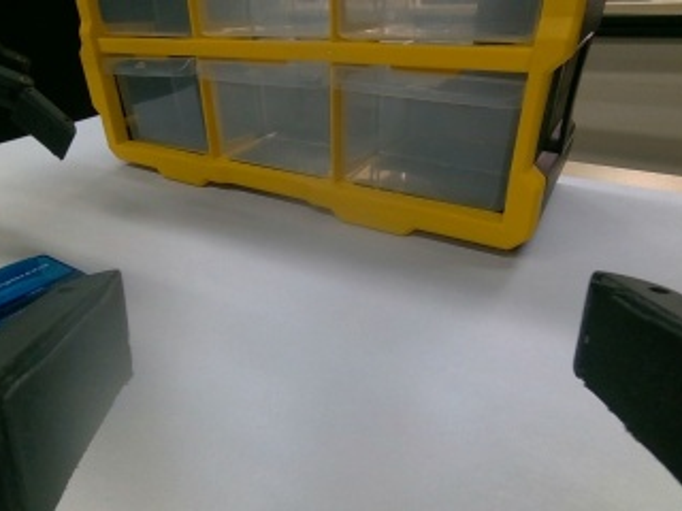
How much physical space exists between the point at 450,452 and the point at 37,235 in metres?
0.316

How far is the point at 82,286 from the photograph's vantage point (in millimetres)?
78

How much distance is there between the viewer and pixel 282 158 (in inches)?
14.13

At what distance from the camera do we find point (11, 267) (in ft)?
0.820

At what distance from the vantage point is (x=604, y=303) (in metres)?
0.090

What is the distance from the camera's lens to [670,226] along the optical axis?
322 millimetres

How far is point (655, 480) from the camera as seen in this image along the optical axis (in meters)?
0.166

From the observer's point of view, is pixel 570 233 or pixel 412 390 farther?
pixel 570 233

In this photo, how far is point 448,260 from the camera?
0.952 ft

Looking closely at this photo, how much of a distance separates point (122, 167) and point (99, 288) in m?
0.419

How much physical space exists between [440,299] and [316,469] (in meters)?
0.121

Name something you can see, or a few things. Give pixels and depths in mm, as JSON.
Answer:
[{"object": "blue case", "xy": [18, 288], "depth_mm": 234}]

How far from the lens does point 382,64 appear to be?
0.278 m

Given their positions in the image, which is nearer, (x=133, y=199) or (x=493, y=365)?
(x=493, y=365)

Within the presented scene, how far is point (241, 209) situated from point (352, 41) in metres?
0.146

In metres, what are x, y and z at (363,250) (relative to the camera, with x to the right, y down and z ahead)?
(0.014, -0.004, 0.301)

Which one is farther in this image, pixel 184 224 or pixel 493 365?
pixel 184 224

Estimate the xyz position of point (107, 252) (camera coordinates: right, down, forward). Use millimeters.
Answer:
(-158, -2, 302)
